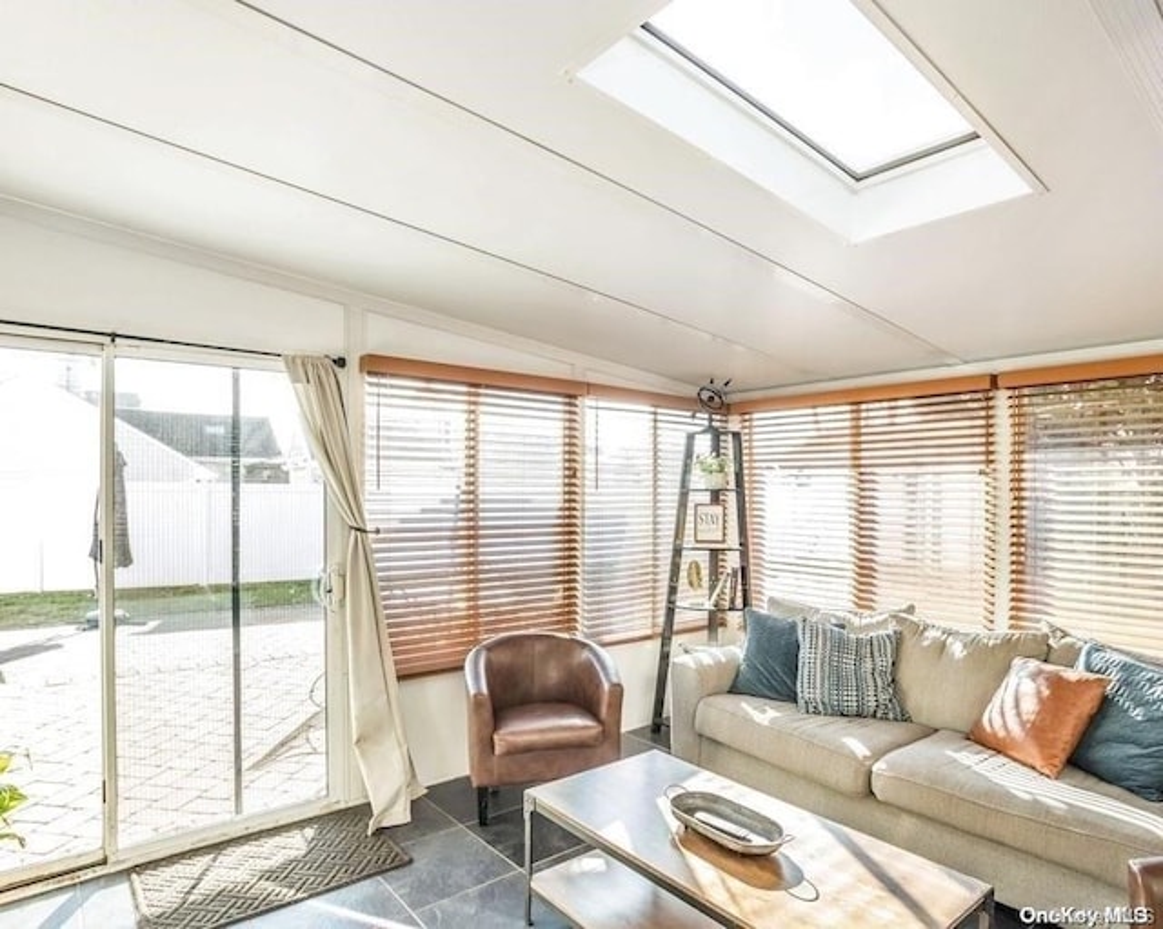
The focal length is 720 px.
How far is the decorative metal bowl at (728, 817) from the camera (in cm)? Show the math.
Edges: (666, 791), (784, 844)
Actual size: about 39.3 cm
Size in the image = sqrt((784 - 666)^2 + (844 - 791)^2) = 129 px
Depth = focal length * actual size / size in the image = 720 * 39.3 / 129 = 219.3 cm
